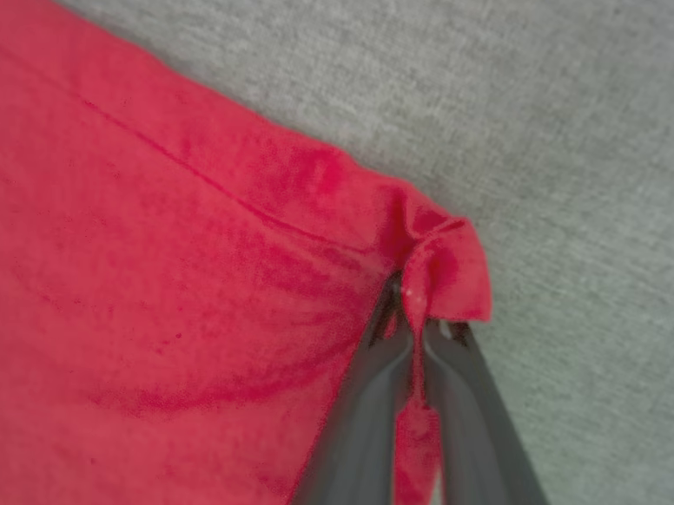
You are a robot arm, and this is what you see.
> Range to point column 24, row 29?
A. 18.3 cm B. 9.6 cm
B
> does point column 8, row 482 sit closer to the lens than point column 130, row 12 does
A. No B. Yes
A
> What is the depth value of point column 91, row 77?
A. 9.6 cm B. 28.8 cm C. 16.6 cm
A
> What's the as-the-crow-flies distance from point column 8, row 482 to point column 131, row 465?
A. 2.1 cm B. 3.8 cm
B
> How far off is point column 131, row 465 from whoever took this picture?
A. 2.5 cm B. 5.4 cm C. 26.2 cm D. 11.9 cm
D
